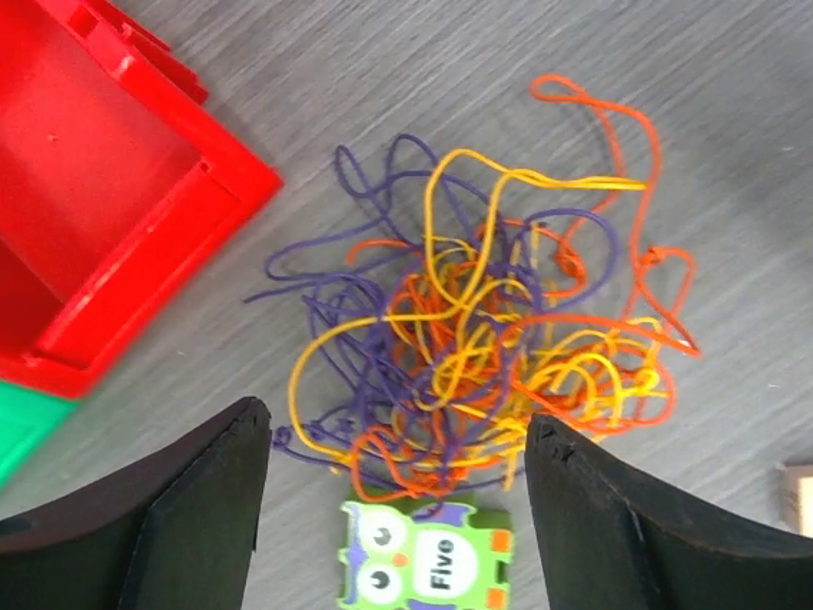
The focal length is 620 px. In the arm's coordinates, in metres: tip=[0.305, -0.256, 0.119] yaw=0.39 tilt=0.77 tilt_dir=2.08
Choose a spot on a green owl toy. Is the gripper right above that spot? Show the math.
Green owl toy: at (427, 554)
Going straight down, the gripper lands at: (419, 378)
Gap right in the picture ≈ 0.000 m
Gap up in the picture ≈ -0.076 m
Picture right, in the arm's axes = (cos(yaw), sin(yaw)) = (cos(0.39), sin(0.39)) = (0.925, 0.380)
Picture up, in the arm's axes = (-sin(yaw), cos(yaw)) = (-0.380, 0.925)
Move = gap right × picture right + gap up × picture up = 0.000 × (0.925, 0.380) + (-0.076) × (-0.380, 0.925) = (0.029, -0.070) m
Target = tip + move = (0.305, -0.256) + (0.029, -0.070) = (0.334, -0.326) m
Length of the move = √(0.029² + (-0.070)²) = 0.076 m
Lined up (within 0.02 m)? 0.076 ≥ 0.02, so no
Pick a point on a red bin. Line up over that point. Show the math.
Red bin: at (30, 185)
Going straight down, the gripper lands at: (419, 378)
Gap right in the picture ≈ -0.169 m
Gap up in the picture ≈ 0.074 m
Picture right, in the arm's axes = (cos(yaw), sin(yaw)) = (cos(0.39), sin(0.39)) = (0.925, 0.380)
Picture up, in the arm's axes = (-sin(yaw), cos(yaw)) = (-0.380, 0.925)
Move = gap right × picture right + gap up × picture up = -0.169 × (0.925, 0.380) + 0.074 × (-0.380, 0.925) = (-0.184, 0.004) m
Target = tip + move = (0.305, -0.256) + (-0.184, 0.004) = (0.121, -0.252) m
Length of the move = √((-0.184)² + 0.004²) = 0.184 m
Lined up before the move (within 0.02 m)? 0.184 ≥ 0.02, so no
